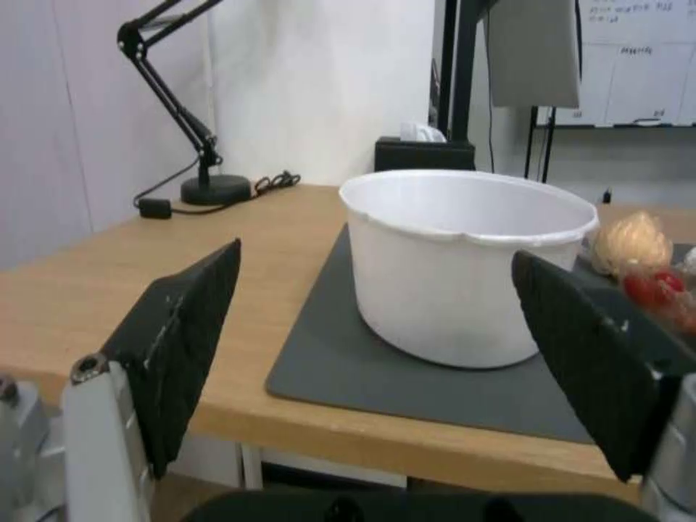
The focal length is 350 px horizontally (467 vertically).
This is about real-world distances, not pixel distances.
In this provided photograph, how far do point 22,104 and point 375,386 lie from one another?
1.204 metres

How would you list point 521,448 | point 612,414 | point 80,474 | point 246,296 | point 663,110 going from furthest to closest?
1. point 663,110
2. point 246,296
3. point 521,448
4. point 612,414
5. point 80,474

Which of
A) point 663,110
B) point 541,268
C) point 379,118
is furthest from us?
point 663,110

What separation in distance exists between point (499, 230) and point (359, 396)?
235mm

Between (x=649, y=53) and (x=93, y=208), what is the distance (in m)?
3.219

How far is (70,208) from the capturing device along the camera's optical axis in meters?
1.020

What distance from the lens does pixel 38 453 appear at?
0.238 ft

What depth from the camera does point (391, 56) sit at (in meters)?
0.792

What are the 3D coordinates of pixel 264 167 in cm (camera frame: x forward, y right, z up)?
(91.3, -21.3, 18.3)

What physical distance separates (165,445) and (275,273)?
1.217ft

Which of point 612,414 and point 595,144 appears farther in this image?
point 595,144

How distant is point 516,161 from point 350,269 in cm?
278.6

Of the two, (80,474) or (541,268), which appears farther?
(541,268)

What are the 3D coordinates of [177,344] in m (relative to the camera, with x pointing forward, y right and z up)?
(0.087, -0.042, -0.015)

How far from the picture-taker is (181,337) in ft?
0.289

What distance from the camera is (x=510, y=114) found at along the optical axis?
8.908ft

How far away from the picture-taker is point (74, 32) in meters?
0.884

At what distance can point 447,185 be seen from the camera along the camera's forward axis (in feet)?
1.429

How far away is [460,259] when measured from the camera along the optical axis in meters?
0.249

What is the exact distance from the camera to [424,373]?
0.288m

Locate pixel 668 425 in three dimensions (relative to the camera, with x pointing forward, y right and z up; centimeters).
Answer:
(7.2, 6.6, -2.6)

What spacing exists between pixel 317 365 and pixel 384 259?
0.089m

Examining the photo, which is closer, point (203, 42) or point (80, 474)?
point (80, 474)
